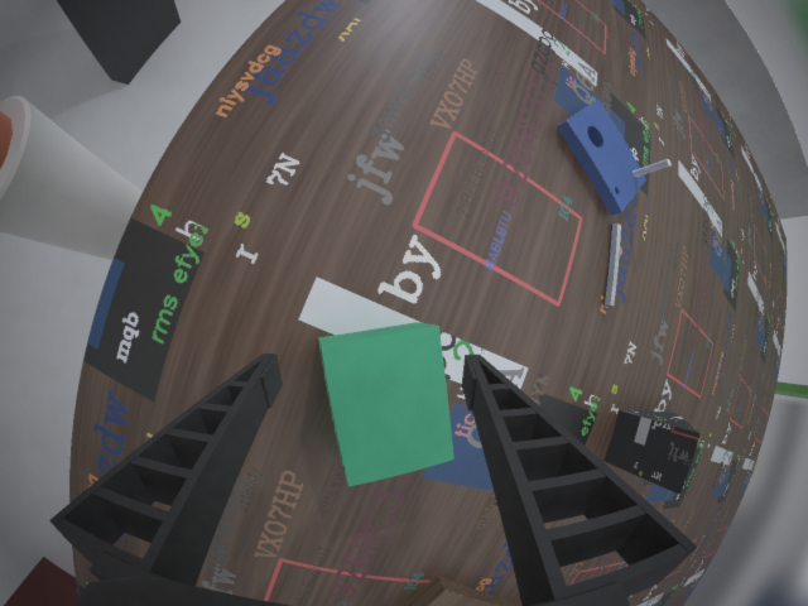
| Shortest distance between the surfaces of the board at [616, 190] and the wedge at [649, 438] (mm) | 157 |
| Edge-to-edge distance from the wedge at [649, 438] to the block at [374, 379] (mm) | 166 |
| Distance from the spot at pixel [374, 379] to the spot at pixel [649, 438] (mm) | 215 |
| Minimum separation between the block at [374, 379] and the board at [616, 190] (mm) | 176 |
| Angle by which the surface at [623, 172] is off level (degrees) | 0 |
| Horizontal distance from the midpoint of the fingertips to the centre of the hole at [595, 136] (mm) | 235 |
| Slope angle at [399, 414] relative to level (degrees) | 0 |
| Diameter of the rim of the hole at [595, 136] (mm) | 19 |
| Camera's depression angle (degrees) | 73 |
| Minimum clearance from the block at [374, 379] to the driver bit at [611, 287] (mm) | 144 |
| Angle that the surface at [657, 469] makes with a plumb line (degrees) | 0 |
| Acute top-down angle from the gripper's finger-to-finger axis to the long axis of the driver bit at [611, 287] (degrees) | 77 |
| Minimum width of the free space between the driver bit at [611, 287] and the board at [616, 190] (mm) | 8 |
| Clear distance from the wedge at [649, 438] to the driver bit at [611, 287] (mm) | 88 |
